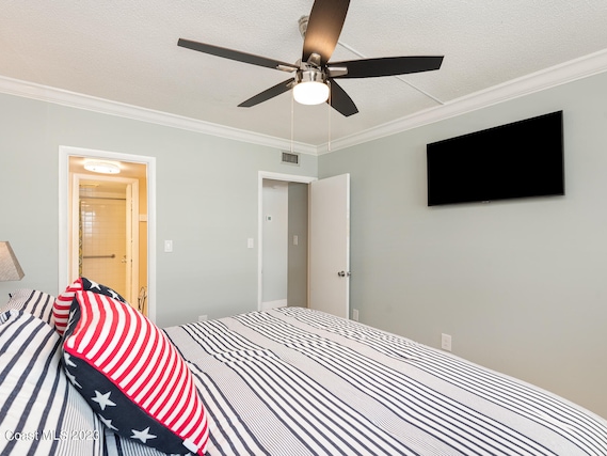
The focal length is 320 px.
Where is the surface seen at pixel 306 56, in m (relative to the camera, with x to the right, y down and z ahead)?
(0.02, -0.79, 1.47)

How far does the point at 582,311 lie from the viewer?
6.79 ft

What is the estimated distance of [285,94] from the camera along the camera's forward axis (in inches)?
102

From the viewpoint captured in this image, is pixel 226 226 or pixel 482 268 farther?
pixel 226 226

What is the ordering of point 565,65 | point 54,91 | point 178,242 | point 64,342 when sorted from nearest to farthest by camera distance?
point 64,342
point 565,65
point 54,91
point 178,242

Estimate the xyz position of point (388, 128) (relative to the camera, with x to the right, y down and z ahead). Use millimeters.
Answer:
(872, -1012, 3265)

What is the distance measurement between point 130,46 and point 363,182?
244cm

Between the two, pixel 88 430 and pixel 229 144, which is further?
pixel 229 144

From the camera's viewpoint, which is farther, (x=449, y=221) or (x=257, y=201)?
(x=257, y=201)

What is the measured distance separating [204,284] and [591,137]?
3345mm

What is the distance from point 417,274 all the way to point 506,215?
92 cm

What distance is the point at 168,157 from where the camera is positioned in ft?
10.2

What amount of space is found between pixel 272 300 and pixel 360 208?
8.27 ft

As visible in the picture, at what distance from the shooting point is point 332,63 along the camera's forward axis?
1.54 metres

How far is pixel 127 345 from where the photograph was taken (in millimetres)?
808

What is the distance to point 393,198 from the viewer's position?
10.7 ft

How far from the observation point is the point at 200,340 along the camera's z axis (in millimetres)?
1736

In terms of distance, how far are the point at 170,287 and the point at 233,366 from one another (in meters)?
1.99

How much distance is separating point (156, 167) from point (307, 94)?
6.86ft

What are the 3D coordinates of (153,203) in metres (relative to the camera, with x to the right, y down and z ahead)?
(-1.42, -0.23, 3.04)

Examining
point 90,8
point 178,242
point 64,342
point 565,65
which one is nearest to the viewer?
point 64,342

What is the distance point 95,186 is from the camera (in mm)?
5261

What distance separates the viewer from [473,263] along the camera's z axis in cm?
264
